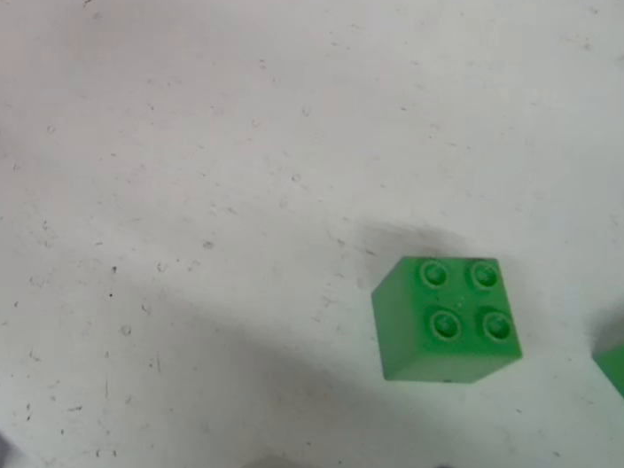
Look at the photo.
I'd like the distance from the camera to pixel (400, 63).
31.5 centimetres
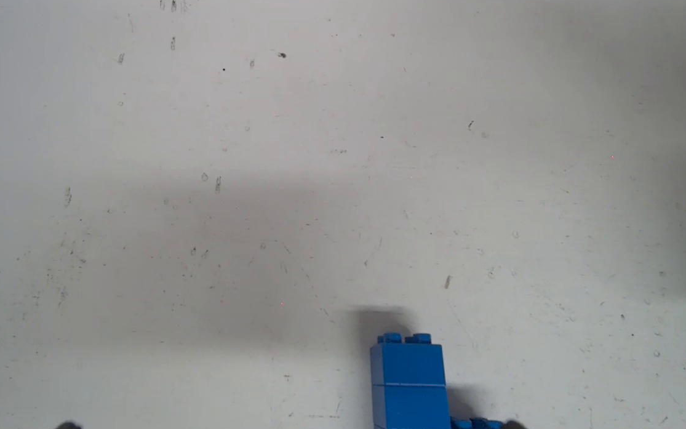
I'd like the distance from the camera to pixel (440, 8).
34.6 centimetres
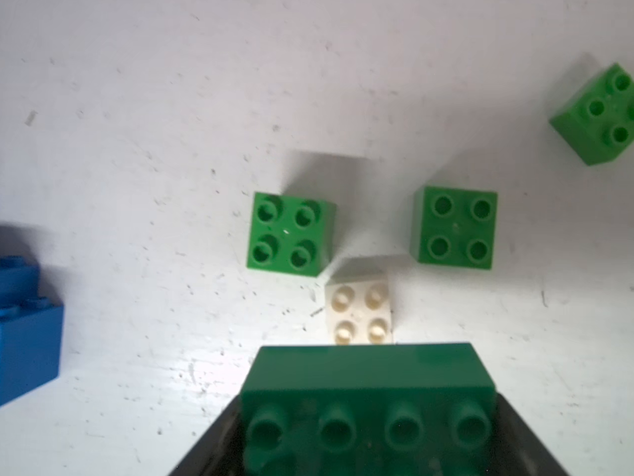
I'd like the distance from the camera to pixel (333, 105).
17.9 centimetres
